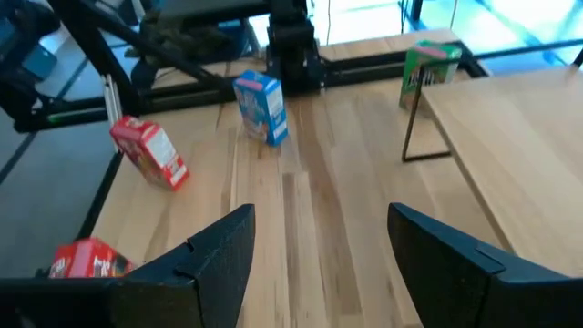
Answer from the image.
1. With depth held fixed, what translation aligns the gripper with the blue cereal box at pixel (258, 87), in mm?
left: 72 mm, up: 5 mm
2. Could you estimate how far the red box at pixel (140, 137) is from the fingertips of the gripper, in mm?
397 mm
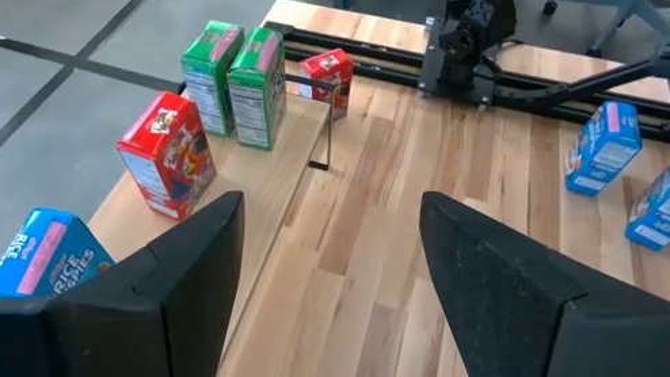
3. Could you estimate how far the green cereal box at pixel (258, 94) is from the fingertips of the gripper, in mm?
353 mm
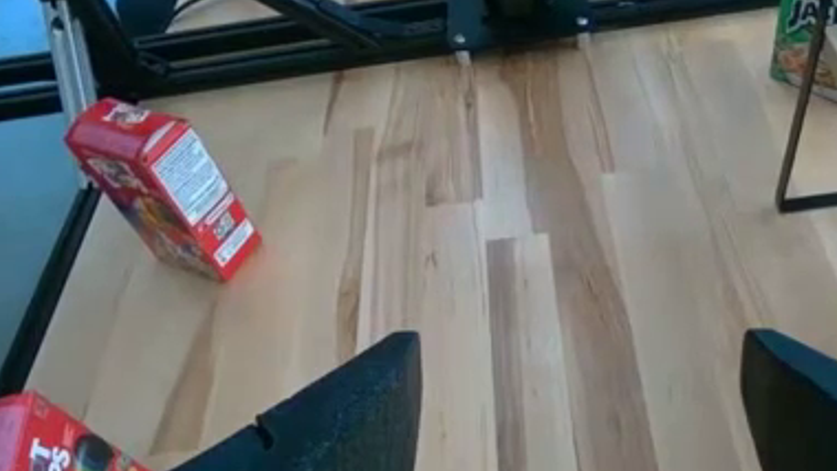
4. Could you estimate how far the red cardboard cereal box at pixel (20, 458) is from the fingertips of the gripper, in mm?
313 mm
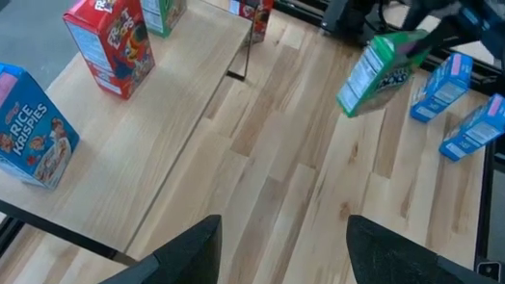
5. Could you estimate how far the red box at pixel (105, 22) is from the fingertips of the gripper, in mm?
314 mm
